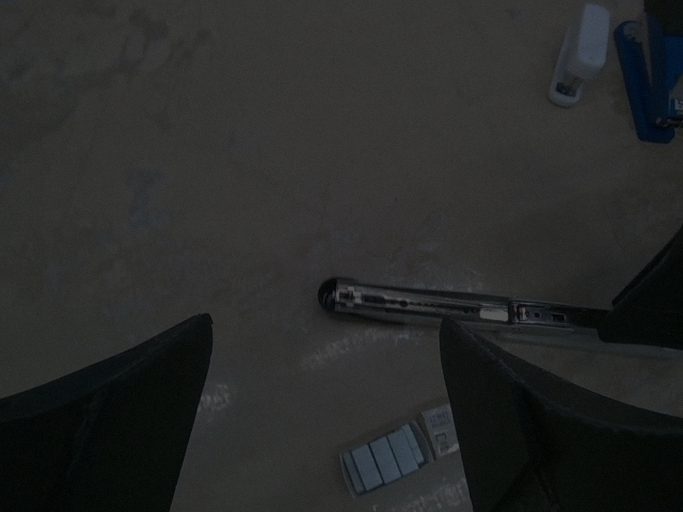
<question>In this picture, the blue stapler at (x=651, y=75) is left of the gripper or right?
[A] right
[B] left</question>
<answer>A</answer>
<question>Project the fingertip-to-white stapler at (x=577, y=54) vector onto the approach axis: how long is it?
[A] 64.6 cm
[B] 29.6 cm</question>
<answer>B</answer>
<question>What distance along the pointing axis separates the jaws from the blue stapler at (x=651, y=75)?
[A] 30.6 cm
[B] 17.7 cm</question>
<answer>A</answer>
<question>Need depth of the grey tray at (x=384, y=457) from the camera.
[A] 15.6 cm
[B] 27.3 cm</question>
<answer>B</answer>
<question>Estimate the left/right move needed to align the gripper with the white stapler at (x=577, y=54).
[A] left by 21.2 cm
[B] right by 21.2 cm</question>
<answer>B</answer>
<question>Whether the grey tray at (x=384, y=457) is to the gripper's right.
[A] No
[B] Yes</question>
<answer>B</answer>
